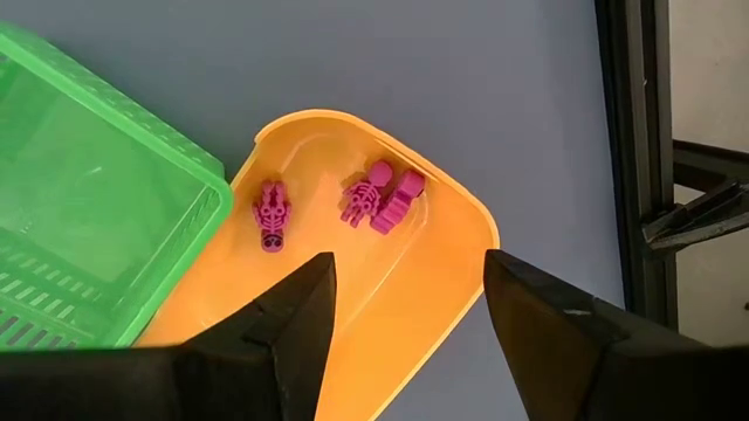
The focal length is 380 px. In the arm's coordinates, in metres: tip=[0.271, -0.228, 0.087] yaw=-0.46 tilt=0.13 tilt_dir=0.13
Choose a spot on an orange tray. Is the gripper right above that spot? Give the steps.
Orange tray: pixel (410, 270)
Spot straight below the gripper: (376, 201)
Offset right in the picture ≈ 0.017 m
Offset up in the picture ≈ -0.037 m
Picture right, in the arm's axes = (cos(yaw), sin(yaw)) = (cos(-0.46), sin(-0.46)) = (0.896, -0.444)
Picture up, in the arm's axes = (-sin(yaw), cos(yaw)) = (0.444, 0.896)
Move = offset right × picture right + offset up × picture up = 0.017 × (0.896, -0.444) + (-0.037) × (0.444, 0.896) = (-0.001, -0.041) m
Goal = tip + move = (0.271, -0.228) + (-0.001, -0.041) = (0.270, -0.269) m
Distance to move = √((-0.001)² + (-0.041)²) = 0.041 m
Lined up (within 0.02 m)? 0.041 ≥ 0.02, so no
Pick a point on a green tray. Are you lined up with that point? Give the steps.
Green tray: pixel (115, 192)
Spot straight below the gripper: (376, 201)
Offset right in the picture ≈ -0.123 m
Offset up in the picture ≈ 0.006 m
Picture right, in the arm's axes = (cos(yaw), sin(yaw)) = (cos(-0.46), sin(-0.46)) = (0.896, -0.444)
Picture up, in the arm's axes = (-sin(yaw), cos(yaw)) = (0.444, 0.896)
Move = offset right × picture right + offset up × picture up = -0.123 × (0.896, -0.444) + 0.006 × (0.444, 0.896) = (-0.108, 0.060) m
Goal = tip + move = (0.271, -0.228) + (-0.108, 0.060) = (0.163, -0.168) m
Distance to move = √((-0.108)² + 0.060²) = 0.124 m
Lined up (within 0.02 m)? 0.124 ≥ 0.02, so no
